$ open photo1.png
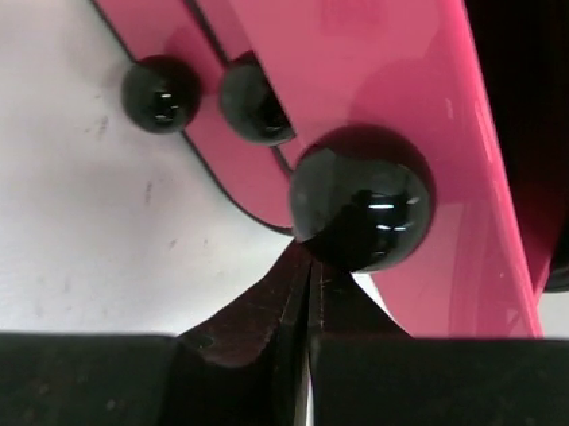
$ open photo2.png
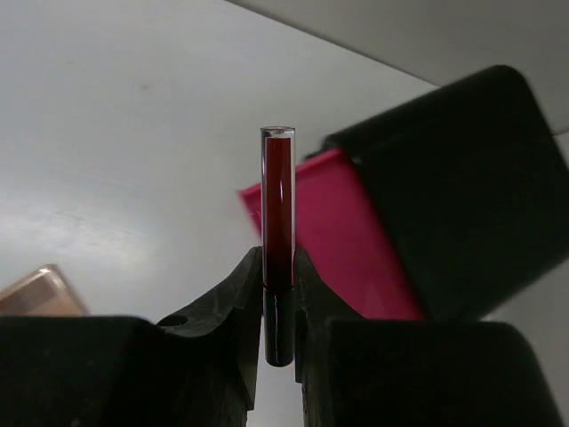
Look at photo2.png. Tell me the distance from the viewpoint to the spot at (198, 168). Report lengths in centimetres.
It's about 41 centimeters away.
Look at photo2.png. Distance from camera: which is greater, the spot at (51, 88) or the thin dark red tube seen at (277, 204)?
That's the spot at (51, 88).
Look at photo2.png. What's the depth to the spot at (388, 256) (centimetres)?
Depth: 29 centimeters.
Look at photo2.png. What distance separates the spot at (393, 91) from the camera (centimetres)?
The spot at (393, 91) sits about 49 centimeters away.
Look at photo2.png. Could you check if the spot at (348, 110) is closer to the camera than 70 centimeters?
yes
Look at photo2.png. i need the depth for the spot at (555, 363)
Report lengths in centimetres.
44 centimeters, roughly.
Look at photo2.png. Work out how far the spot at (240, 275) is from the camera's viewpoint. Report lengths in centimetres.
It's roughly 11 centimeters from the lens.
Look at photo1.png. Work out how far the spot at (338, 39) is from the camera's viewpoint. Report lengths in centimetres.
Roughly 10 centimeters.
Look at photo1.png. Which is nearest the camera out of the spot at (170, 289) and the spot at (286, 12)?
The closer one is the spot at (286, 12).
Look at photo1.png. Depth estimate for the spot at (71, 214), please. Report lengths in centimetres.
The depth is 23 centimeters.
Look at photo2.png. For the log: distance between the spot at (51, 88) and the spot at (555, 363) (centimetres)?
Somewhere around 69 centimeters.
